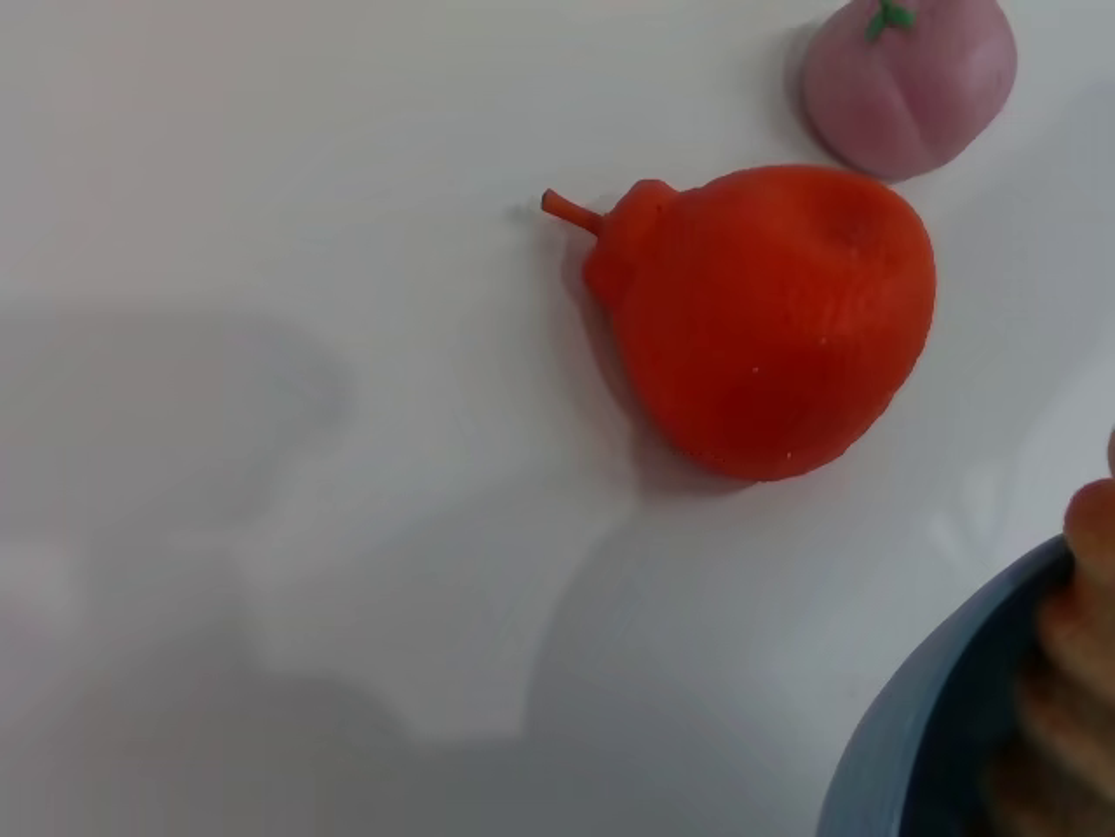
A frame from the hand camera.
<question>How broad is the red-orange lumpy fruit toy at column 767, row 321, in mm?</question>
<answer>81 mm</answer>
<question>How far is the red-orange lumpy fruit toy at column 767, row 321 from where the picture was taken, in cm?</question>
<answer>24.8 cm</answer>
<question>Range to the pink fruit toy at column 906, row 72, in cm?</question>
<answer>32.8 cm</answer>
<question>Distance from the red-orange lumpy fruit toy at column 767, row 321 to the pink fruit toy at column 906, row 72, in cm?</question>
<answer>13.0 cm</answer>
